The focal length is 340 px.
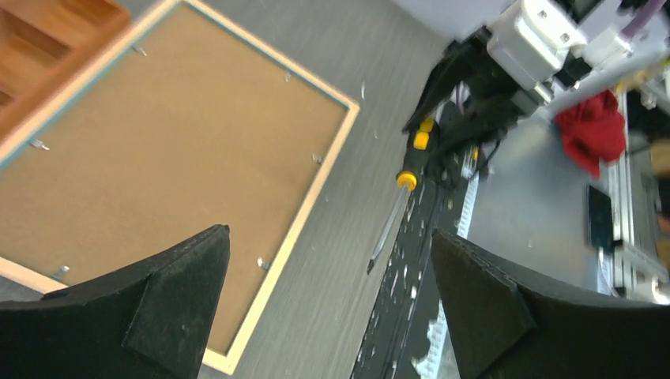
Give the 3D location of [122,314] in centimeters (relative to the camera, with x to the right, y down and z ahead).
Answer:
(-4.7, 2.7, 7.4)

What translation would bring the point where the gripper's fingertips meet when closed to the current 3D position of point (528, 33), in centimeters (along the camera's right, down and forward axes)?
(12.1, -11.5, 5.7)

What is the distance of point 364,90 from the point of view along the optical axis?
2.048ft

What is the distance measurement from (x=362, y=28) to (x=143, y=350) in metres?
0.71

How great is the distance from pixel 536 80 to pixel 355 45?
1.606 ft

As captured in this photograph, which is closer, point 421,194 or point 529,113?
point 529,113

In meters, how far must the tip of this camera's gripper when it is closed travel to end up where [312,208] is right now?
0.36

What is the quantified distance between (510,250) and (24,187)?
0.73 metres

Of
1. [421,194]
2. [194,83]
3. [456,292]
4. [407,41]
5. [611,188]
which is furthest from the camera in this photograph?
[611,188]

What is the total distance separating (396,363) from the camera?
474 millimetres

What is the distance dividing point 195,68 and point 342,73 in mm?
252

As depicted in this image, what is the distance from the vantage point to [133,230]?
15.50 inches

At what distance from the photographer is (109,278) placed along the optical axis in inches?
3.44

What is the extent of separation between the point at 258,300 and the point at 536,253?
541mm

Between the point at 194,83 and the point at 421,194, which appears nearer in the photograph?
the point at 194,83

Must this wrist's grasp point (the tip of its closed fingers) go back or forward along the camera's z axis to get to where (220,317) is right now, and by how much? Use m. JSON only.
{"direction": "forward", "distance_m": 0.251}

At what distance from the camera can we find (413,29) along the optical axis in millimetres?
744

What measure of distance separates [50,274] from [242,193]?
8.62 inches

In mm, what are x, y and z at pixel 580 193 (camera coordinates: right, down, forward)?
(572, 3, 787)

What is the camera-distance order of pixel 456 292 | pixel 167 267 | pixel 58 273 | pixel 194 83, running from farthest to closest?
pixel 194 83 → pixel 58 273 → pixel 456 292 → pixel 167 267

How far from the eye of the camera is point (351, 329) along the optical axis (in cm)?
46.7

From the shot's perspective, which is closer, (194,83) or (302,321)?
(302,321)

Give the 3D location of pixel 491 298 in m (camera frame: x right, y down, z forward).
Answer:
(0.042, 0.029, 0.092)

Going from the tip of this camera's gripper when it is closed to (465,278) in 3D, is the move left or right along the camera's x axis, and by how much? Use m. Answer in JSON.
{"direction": "right", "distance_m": 0.045}

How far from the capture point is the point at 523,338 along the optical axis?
77 mm

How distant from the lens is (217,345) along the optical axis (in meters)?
0.39

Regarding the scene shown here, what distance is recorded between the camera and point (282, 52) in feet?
1.90
